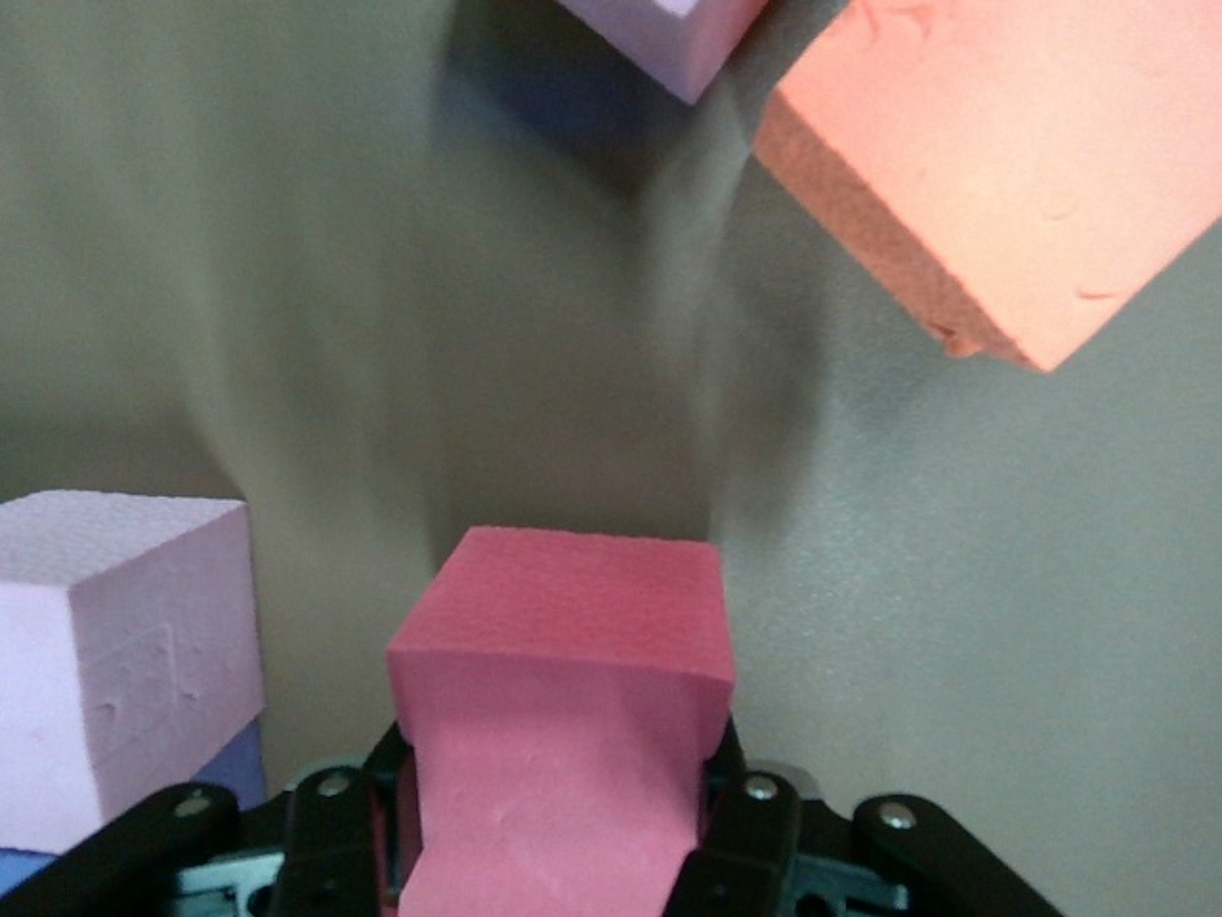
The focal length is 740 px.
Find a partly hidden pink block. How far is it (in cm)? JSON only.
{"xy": [562, 663], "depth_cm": 11.9}
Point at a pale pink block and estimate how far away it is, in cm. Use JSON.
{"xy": [128, 648], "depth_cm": 15.8}
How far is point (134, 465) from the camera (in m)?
0.197
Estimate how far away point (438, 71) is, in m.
0.164
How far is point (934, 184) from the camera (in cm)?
10.6
